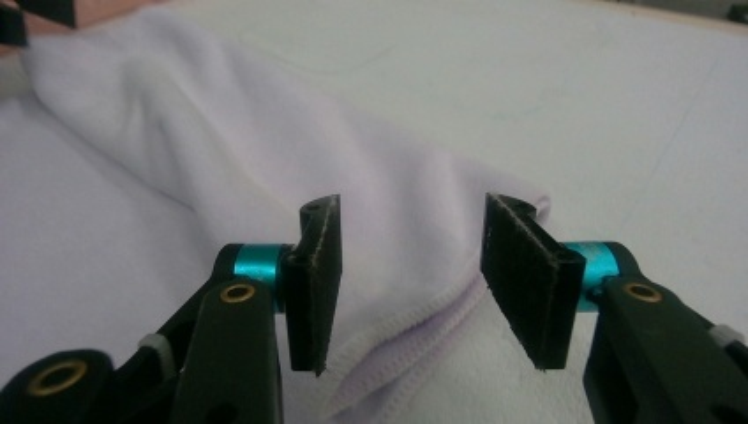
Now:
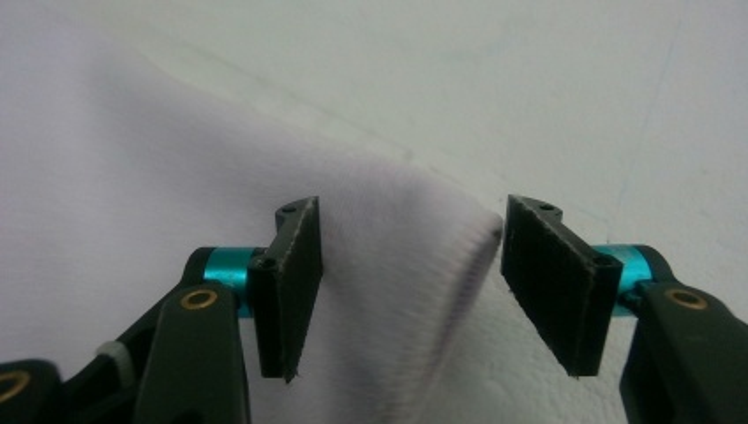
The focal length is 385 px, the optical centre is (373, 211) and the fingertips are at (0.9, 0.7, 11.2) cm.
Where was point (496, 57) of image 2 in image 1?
[534, 117]
